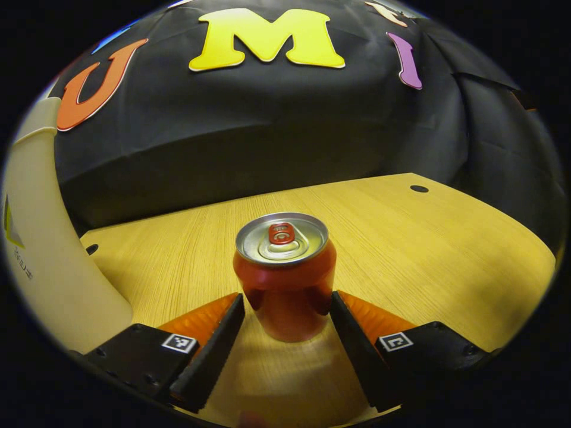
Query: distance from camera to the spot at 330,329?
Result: 134 mm
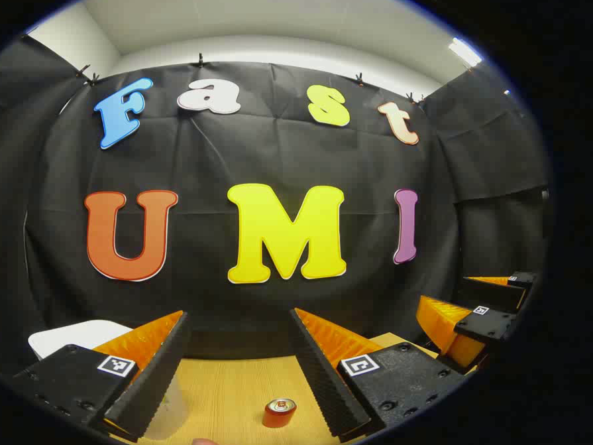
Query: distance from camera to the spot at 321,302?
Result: 582 mm
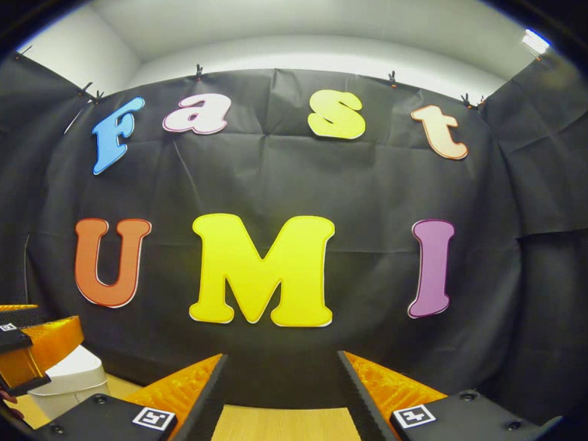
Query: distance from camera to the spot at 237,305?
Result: 517 mm
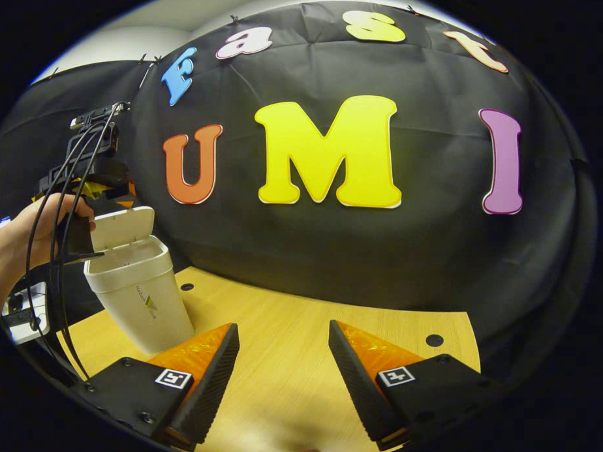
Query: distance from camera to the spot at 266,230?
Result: 561 mm
